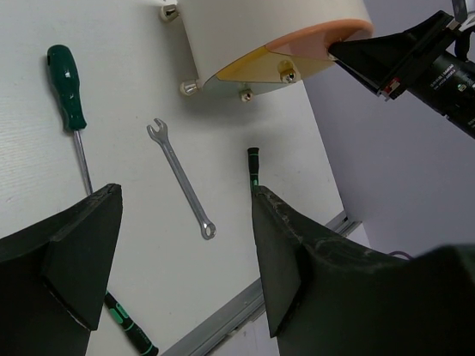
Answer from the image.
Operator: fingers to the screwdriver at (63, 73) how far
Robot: 28.4 cm
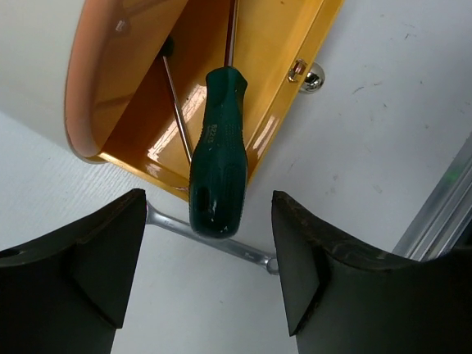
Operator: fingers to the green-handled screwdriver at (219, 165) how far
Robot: 1.8 cm
